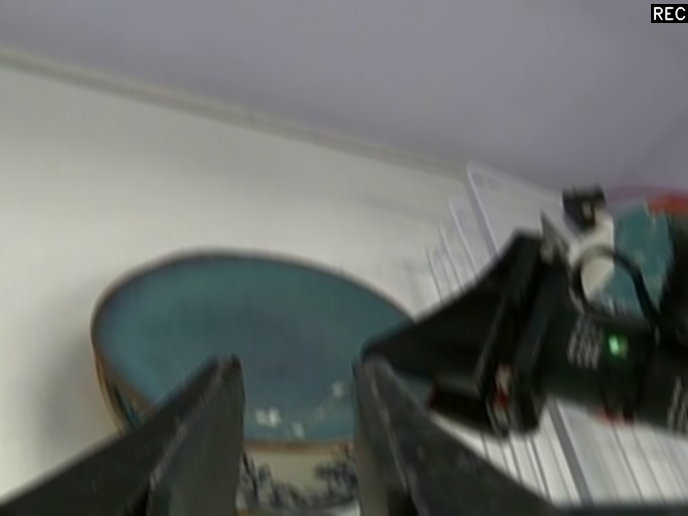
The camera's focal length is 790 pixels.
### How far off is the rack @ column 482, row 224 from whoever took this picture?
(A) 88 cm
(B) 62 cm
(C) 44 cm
(A) 88 cm

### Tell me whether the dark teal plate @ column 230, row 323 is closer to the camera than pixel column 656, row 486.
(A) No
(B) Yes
(B) Yes

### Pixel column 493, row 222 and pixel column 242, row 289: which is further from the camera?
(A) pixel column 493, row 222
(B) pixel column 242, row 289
(A) pixel column 493, row 222

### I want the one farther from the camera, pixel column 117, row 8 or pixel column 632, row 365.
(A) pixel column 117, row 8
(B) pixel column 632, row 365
(A) pixel column 117, row 8

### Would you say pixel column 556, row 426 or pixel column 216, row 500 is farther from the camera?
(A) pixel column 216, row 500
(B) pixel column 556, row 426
(B) pixel column 556, row 426

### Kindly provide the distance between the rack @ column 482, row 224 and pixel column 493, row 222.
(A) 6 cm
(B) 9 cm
(A) 6 cm

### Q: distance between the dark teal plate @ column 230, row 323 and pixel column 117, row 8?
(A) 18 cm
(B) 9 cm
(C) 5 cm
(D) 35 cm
(D) 35 cm

